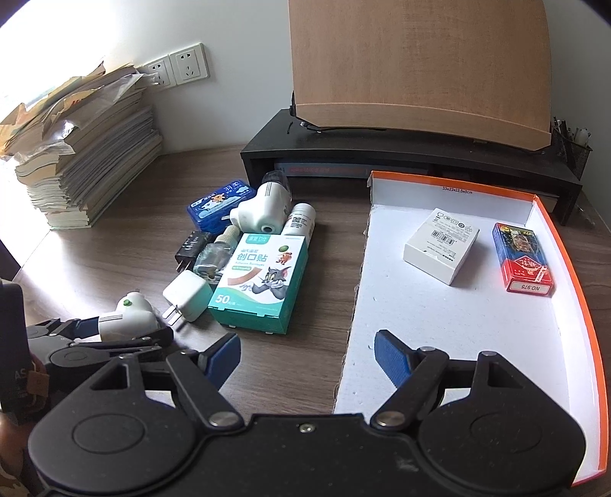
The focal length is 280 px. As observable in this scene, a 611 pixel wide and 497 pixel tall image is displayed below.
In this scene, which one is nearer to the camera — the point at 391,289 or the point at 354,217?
the point at 391,289

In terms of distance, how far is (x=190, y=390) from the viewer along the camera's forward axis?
0.216 feet

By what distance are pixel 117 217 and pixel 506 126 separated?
2.163 ft

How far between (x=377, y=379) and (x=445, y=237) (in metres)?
0.158

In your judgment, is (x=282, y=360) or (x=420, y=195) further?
(x=420, y=195)

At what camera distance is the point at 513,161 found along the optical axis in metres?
0.283

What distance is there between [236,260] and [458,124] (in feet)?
1.087

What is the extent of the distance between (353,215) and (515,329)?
0.234 metres

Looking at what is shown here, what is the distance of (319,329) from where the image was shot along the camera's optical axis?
251 millimetres

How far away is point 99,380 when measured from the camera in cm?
6.2

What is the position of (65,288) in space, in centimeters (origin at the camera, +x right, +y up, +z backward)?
(-38.8, -3.4, -33.5)

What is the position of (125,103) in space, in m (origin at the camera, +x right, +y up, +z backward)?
(-0.404, 0.365, -0.460)

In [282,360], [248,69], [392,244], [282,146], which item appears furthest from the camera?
[248,69]

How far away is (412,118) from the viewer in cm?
32.2

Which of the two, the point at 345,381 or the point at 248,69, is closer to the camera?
the point at 345,381

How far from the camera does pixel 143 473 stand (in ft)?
0.115

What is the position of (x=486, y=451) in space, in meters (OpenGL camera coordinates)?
(0.036, -0.037, -0.039)

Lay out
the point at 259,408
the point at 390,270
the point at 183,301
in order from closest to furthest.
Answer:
the point at 259,408, the point at 183,301, the point at 390,270

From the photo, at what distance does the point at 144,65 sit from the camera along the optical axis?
1.460ft

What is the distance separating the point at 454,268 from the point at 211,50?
1.890 ft

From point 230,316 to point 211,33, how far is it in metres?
0.540

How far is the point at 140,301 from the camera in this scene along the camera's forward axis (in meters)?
0.254

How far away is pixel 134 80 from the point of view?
0.409m
